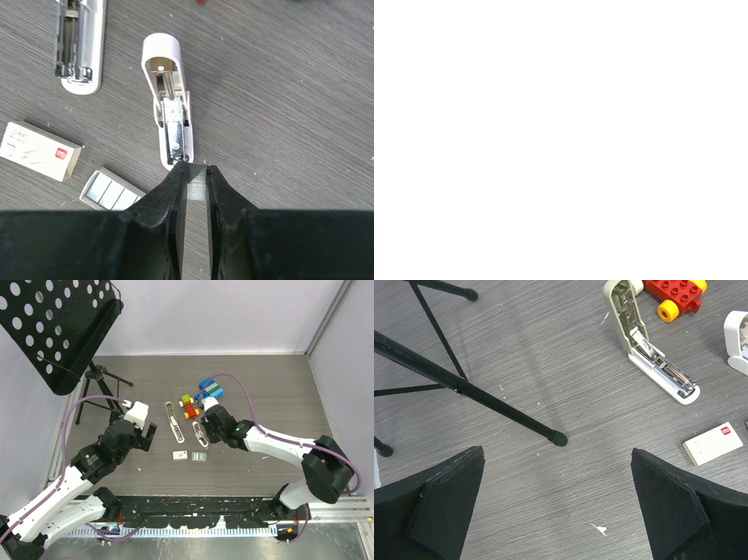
Question: From the camera's point of view, is the point at (229,22) or the point at (128,242) farther away?
Answer: the point at (229,22)

Question: Say whether the point at (108,64) is located less than 40 centimetres from the camera that shot this.
Answer: yes

Question: What's the camera's distance to the grey wood-grain table @ (315,87)?
Answer: about 20.3 centimetres

Question: depth of the point at (27,132)
Answer: about 20.5 centimetres

Question: Estimate the camera's range to the red label @ (61,154).
Answer: about 20.6 centimetres

Question: Please report the distance between the lens and the point at (292,180).
Answer: about 21.4 centimetres

